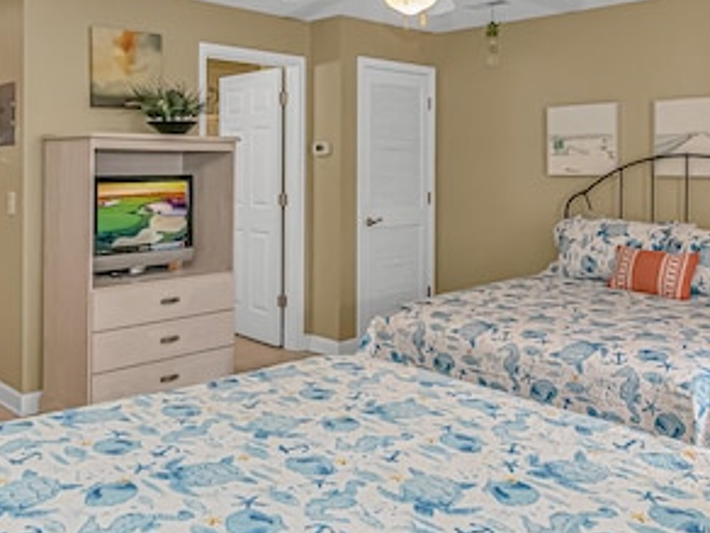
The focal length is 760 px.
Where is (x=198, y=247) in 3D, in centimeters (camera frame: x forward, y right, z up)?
(463, -97, 13)

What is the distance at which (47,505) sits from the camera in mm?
1510

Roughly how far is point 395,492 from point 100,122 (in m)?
3.37

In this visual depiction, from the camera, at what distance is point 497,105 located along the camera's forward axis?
5.66m

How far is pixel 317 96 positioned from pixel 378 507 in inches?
166

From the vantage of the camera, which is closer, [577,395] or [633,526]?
[633,526]

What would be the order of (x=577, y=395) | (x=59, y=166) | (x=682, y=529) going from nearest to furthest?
(x=682, y=529)
(x=577, y=395)
(x=59, y=166)

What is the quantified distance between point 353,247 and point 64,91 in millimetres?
2330

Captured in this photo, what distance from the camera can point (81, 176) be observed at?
3.76m

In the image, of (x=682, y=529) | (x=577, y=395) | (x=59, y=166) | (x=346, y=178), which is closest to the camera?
(x=682, y=529)

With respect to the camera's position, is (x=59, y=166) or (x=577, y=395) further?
(x=59, y=166)

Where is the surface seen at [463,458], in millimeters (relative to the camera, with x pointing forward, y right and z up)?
(1861, 239, -431)

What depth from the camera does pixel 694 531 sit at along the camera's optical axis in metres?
1.54

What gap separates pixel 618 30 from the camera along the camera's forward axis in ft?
16.5

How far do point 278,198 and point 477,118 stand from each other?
1.62 metres

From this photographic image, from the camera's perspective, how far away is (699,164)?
4847mm

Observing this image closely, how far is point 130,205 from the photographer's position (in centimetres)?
420

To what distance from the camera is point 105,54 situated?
13.9 ft

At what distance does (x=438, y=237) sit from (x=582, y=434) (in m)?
4.12

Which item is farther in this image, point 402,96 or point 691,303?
point 402,96

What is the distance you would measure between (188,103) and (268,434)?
112 inches

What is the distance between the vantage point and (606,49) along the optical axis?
16.7 ft

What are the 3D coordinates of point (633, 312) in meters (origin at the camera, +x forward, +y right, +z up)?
(3.91, 1.33, -0.20)
